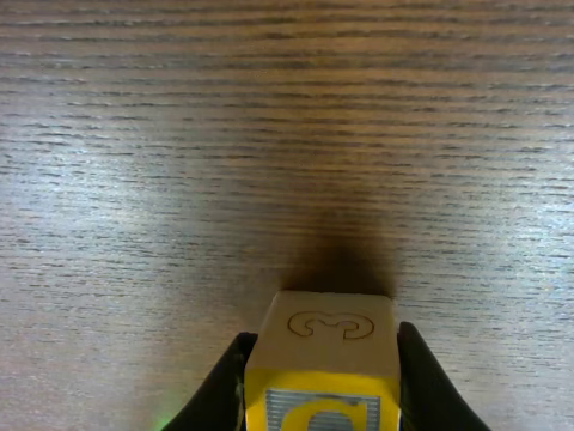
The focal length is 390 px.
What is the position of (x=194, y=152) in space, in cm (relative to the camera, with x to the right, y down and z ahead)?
(-1.8, -1.3, 8.0)

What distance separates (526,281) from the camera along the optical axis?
0.087 meters

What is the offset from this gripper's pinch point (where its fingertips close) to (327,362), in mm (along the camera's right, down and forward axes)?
(2, -5, -20)

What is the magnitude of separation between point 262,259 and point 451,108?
54 mm

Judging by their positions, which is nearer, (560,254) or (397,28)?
(397,28)

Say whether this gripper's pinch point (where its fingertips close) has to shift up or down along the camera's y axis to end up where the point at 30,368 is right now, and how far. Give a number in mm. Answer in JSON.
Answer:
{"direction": "down", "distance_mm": 22}

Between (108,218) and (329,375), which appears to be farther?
(108,218)

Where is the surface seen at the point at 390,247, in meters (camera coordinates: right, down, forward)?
(0.024, 0.007, 0.087)

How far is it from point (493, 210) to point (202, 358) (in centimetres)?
9.8

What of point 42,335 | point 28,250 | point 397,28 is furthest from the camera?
point 42,335

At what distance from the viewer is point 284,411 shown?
0.077 meters

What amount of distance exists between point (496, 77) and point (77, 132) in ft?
0.262

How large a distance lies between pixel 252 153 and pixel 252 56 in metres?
0.019

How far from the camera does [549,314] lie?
0.301ft

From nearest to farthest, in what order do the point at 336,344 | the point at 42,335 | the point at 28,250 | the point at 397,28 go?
the point at 397,28, the point at 336,344, the point at 28,250, the point at 42,335

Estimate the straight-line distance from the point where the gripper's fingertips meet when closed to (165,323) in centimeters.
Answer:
4.8

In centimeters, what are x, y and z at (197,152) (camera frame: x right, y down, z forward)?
(-1.8, -1.3, 8.0)

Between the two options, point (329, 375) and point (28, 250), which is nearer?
point (329, 375)

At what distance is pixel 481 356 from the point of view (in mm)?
106

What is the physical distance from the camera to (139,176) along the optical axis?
0.281ft

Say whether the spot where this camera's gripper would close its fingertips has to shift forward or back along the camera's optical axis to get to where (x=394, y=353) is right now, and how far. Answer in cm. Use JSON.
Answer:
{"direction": "back", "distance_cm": 1.8}

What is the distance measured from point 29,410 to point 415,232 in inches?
7.19

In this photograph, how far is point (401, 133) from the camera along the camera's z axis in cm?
7.0

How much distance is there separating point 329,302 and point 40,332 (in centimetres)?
9.9

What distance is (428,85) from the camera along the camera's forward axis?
64mm

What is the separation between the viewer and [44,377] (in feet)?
0.497

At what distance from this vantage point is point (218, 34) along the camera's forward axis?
0.065 metres
